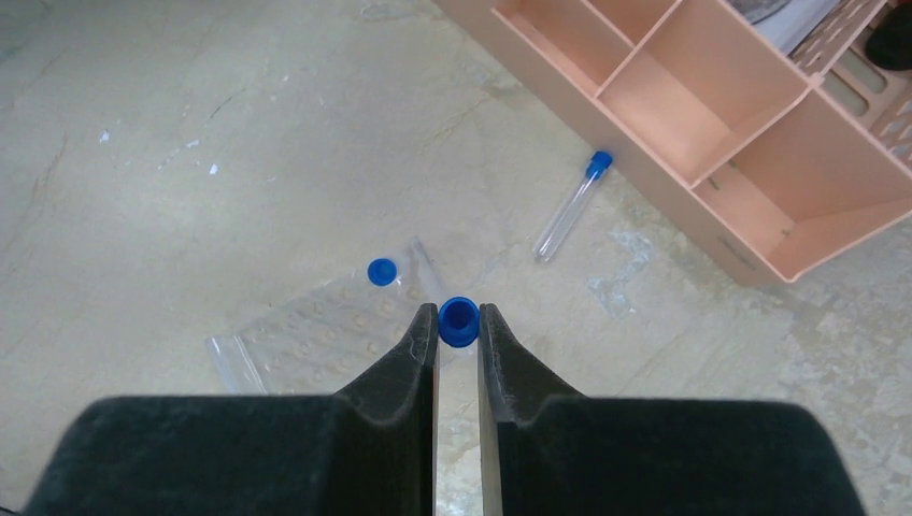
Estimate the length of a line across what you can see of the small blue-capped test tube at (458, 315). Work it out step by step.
Physical size: about 1.5 cm
Edge pixels: (458, 297), (458, 347)
Size in the image = 347 - 297 = 50 px
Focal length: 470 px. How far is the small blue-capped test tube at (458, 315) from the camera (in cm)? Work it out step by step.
Depth = focal length * physical size / size in the image = 470 * 1.5 / 50 = 14.1 cm
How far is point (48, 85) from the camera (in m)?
0.29
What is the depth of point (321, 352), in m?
0.29
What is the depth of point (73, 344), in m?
0.28
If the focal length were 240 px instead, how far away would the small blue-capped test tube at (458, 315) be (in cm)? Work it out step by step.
Depth = focal length * physical size / size in the image = 240 * 1.5 / 50 = 7.2 cm
